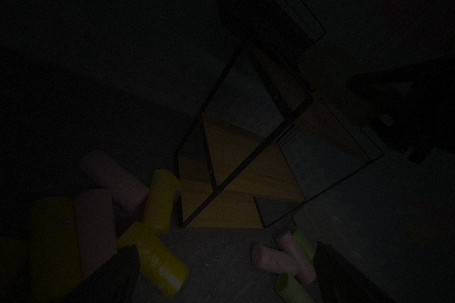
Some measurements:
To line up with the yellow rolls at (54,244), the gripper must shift left.
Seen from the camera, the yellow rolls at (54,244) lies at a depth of 25.3 centimeters.
